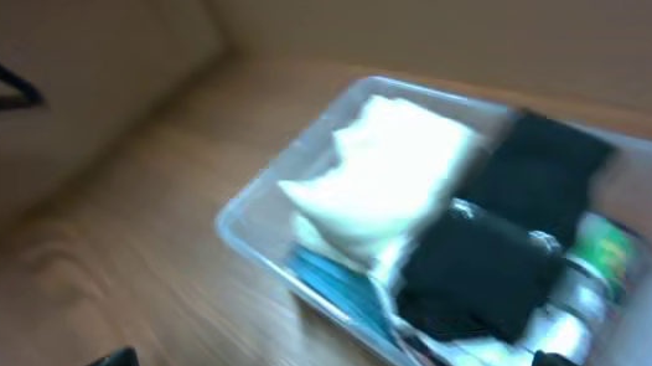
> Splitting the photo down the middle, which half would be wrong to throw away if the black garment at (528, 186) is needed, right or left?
Right.
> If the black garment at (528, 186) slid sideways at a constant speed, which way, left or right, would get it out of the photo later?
Left.
